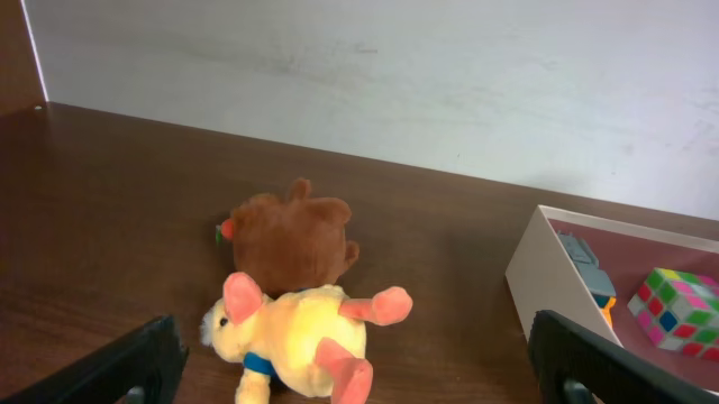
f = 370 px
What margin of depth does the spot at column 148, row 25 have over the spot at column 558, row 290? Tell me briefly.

Roughly 25.7 cm farther from the camera.

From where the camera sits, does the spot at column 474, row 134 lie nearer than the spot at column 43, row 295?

No.

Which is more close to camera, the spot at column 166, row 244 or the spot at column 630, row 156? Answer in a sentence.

The spot at column 166, row 244 is the nearer one.

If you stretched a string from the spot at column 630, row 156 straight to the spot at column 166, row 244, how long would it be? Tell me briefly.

Around 69.4 cm, point to point.

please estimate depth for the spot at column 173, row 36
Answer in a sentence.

Its depth is about 55.3 cm.

